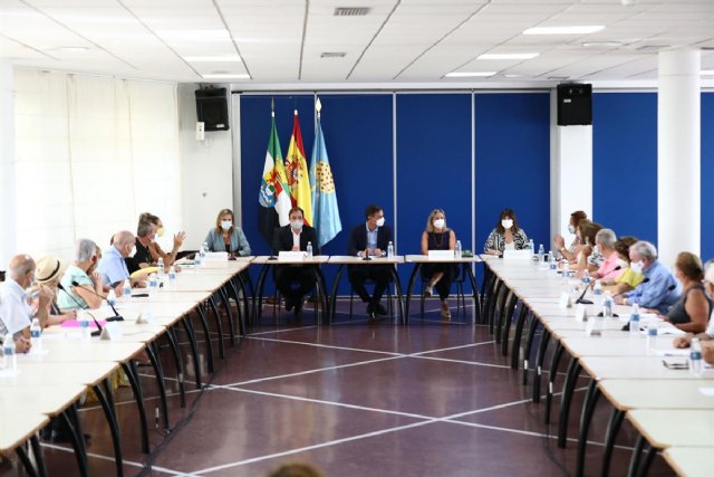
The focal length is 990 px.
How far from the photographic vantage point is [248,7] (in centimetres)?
648

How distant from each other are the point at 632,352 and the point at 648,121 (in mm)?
8441

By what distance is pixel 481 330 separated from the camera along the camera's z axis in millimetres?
10398

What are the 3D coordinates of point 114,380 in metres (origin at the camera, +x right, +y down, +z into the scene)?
(-1.85, 1.08, 7.55)

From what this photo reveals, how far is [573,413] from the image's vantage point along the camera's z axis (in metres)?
6.89

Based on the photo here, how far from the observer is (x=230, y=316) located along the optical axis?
31.3ft

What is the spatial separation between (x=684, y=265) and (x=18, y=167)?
645cm

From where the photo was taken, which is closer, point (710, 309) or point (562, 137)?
point (710, 309)

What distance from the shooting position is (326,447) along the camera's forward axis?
604 centimetres

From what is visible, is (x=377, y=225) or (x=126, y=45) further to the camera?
(x=377, y=225)

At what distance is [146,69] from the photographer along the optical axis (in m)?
10.8

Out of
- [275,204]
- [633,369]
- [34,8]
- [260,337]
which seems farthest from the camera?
[275,204]

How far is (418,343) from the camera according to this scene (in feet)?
31.4

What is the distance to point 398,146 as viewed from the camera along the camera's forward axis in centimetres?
1309

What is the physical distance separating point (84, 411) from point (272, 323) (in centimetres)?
407

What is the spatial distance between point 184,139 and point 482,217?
4.05 meters

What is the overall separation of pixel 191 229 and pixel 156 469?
7.44m

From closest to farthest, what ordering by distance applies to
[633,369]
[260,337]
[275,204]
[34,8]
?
[633,369] → [34,8] → [260,337] → [275,204]

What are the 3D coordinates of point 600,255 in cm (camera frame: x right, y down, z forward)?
(236, 16, 958)

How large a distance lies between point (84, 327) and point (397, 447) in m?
2.05

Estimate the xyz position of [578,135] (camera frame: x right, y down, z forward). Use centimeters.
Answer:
(290, -134, 1295)

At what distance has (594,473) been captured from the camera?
549 cm

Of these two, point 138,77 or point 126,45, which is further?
point 138,77
